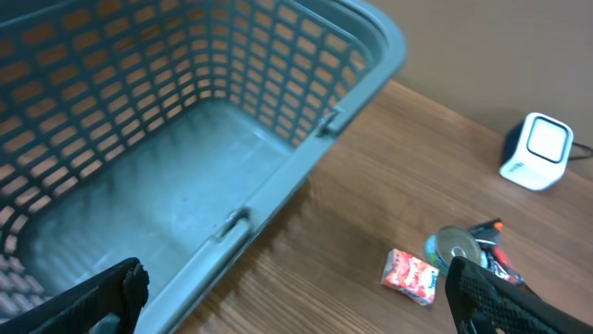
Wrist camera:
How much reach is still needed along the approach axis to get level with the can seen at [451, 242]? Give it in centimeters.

29.4 centimeters.

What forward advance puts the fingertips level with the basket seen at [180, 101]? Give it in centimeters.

40.0 centimeters.

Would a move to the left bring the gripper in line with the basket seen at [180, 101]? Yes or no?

Yes.

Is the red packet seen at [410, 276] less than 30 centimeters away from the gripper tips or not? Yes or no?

No.

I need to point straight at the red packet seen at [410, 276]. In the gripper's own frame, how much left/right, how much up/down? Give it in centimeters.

16.1 centimeters right and 25.0 centimeters down.

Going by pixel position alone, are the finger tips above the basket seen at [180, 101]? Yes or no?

No.

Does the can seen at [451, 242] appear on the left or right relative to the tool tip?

Right.

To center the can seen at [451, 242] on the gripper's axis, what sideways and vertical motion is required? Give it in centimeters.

24.0 centimeters right and 23.5 centimeters down.

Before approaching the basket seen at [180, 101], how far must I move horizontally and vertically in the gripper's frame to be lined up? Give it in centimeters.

18.5 centimeters left and 4.3 centimeters down.

